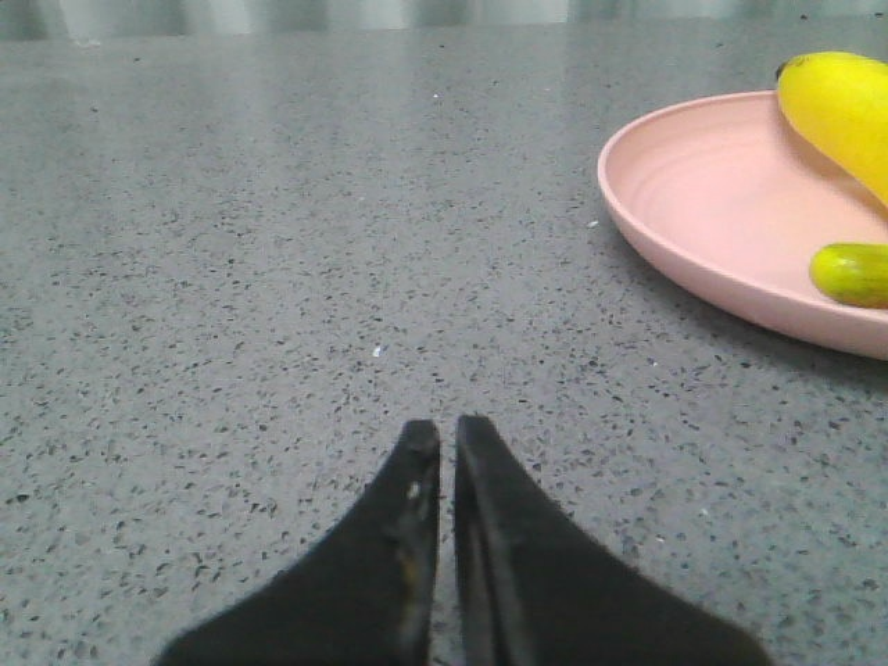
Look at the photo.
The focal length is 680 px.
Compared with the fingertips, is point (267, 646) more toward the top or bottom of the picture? Bottom
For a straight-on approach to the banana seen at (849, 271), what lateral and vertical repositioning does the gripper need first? Right by 11.7 cm / up by 1.2 cm
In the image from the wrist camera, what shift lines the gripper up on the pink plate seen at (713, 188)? Right by 12.0 cm / up by 1.5 cm
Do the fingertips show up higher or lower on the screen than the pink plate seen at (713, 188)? Lower
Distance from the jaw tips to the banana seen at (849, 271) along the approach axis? Around 8.8 cm
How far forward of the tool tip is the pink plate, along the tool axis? Around 19.9 cm
